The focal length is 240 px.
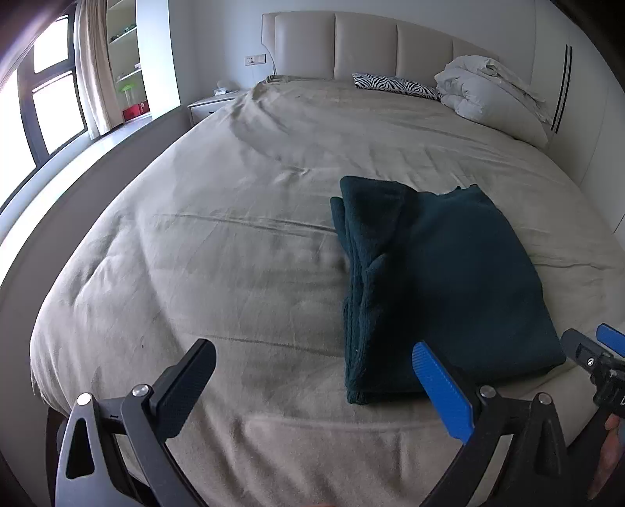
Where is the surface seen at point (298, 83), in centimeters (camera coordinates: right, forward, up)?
(-8.1, 114.8, 114.4)

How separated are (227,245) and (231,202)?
0.09 metres

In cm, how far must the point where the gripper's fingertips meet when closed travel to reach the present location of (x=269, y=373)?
7.3

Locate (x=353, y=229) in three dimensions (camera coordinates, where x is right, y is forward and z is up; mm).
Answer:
(42, 235, 40)

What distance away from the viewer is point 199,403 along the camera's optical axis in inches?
6.09

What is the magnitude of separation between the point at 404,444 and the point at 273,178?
0.37m

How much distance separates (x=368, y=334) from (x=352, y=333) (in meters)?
0.03

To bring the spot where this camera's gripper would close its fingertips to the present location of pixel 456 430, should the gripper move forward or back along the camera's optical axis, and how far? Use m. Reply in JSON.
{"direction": "back", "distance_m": 0.074}

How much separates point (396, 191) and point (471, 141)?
61.0 cm

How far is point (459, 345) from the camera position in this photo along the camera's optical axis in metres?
0.16

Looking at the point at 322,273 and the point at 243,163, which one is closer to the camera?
the point at 322,273

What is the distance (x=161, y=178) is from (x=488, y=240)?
540mm

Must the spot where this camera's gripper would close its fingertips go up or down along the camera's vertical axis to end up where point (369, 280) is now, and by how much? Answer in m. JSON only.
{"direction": "up", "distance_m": 0.026}

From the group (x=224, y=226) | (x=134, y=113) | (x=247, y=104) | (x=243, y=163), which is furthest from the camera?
(x=134, y=113)

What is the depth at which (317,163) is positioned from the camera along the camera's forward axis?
0.40m

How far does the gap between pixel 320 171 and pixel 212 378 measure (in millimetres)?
339

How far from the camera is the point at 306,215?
296 mm

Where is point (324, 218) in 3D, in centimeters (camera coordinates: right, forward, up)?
(1.6, 29.1, 6.3)

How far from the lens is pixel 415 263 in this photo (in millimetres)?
222

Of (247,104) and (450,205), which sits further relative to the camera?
(247,104)

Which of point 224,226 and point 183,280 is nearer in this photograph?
point 183,280

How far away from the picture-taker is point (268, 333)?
0.20 meters

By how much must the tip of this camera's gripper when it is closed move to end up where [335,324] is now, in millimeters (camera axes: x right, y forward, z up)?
(21, 73, -13)

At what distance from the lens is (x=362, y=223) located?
238 millimetres

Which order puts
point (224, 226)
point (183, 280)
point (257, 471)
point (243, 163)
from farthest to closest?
point (243, 163)
point (224, 226)
point (183, 280)
point (257, 471)

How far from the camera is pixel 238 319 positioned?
0.20m

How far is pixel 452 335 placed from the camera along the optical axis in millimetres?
170
